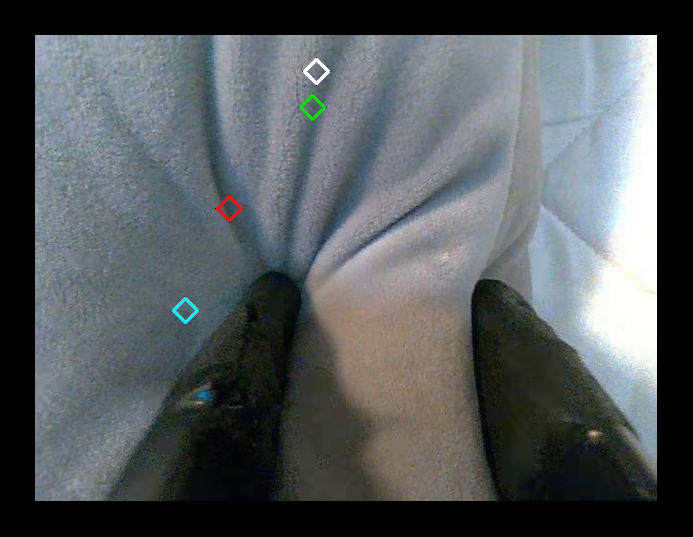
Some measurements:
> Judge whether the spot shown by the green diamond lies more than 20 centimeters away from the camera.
no
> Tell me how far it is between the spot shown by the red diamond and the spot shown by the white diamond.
Just about 3.4 centimeters.
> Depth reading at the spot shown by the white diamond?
It's about 6.8 centimeters away.
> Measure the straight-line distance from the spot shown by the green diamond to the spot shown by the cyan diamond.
5.2 centimeters
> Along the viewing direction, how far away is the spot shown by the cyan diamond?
It's 8.8 centimeters away.
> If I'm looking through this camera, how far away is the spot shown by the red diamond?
Somewhere near 8.6 centimeters.
